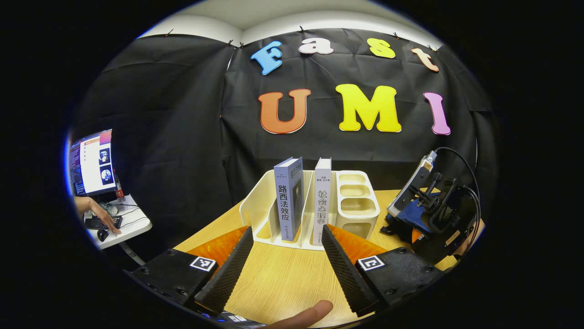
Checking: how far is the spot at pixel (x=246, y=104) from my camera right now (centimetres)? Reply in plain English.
I'd estimate 73.5 centimeters.
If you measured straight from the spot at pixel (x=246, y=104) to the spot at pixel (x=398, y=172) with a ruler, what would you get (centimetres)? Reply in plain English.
Looks like 93.1 centimeters.
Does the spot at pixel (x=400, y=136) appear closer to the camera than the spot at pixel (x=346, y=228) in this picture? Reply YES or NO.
NO
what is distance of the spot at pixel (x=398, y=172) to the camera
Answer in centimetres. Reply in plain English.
It's roughly 59.8 centimeters from the lens.
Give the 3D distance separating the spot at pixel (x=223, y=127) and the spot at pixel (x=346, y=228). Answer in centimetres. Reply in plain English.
Around 85.1 centimeters.
